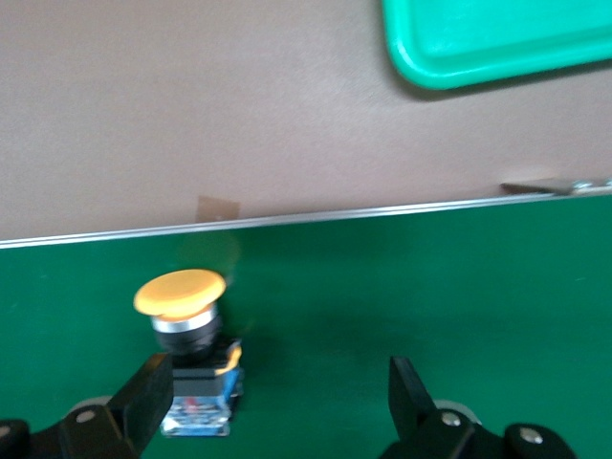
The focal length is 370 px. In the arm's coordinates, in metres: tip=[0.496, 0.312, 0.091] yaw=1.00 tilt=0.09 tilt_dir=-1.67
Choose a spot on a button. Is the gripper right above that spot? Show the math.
Button: at (186, 331)
Where the gripper would land: (291, 338)
Error right in the image ≈ -0.047 m
Error up in the image ≈ 0.012 m
Image right, in the arm's axes = (cos(yaw), sin(yaw)) = (cos(1.00), sin(1.00)) = (0.540, 0.841)
Image up, in the arm's axes = (-sin(yaw), cos(yaw)) = (-0.841, 0.540)
Move = error right × image right + error up × image up = -0.047 × (0.540, 0.841) + 0.012 × (-0.841, 0.540) = (-0.035, -0.033) m
Goal = tip + move = (0.496, 0.312) + (-0.035, -0.033) = (0.461, 0.279) m
Length of the move = √((-0.035)² + (-0.033)²) = 0.048 m
Lined up (within 0.02 m)? 0.048 ≥ 0.02, so no
